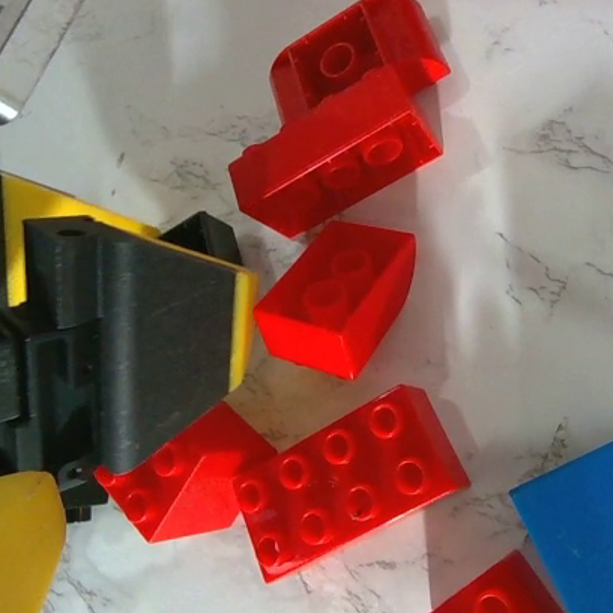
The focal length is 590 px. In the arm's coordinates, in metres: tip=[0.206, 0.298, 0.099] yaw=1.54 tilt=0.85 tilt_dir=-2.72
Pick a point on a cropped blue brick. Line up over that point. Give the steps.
Cropped blue brick: pixel (591, 531)
Going straight down, the gripper lands at: (490, 491)
Gap right in the picture ≈ 0.028 m
Gap up in the picture ≈ -0.007 m
Picture right, in the arm's axes = (cos(yaw), sin(yaw)) = (cos(1.54), sin(1.54)) = (0.031, 1.000)
Picture up, in the arm's axes = (-sin(yaw), cos(yaw)) = (-1.000, 0.031)
Move = gap right × picture right + gap up × picture up = 0.028 × (0.031, 1.000) + (-0.007) × (-1.000, 0.031) = (0.008, 0.028) m
Goal = tip + move = (0.206, 0.298) + (0.008, 0.028) = (0.214, 0.326) m
Length of the move = √(0.008² + 0.028²) = 0.029 m
Lined up to begin with (within 0.02 m)? 0.029 ≥ 0.02, so no
